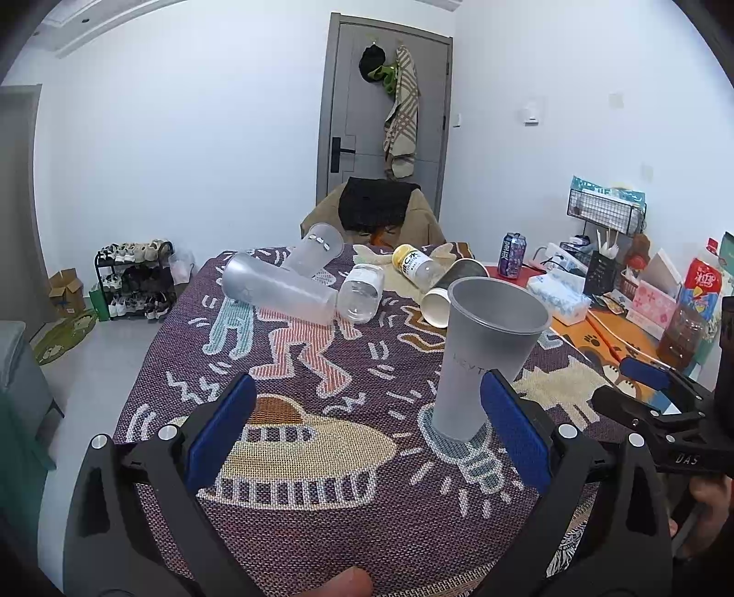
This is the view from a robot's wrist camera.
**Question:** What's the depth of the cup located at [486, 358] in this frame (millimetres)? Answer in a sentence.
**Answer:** It's 185 mm away.

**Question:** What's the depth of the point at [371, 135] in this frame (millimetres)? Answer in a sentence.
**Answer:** It's 1634 mm away.

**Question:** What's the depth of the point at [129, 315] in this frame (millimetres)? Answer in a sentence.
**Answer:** It's 1535 mm away.

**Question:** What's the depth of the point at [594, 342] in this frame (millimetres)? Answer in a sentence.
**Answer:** It's 421 mm away.

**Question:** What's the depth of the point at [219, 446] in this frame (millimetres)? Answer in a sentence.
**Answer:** It's 74 mm away.

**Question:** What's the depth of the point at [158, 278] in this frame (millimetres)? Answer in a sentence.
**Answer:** It's 1483 mm away.

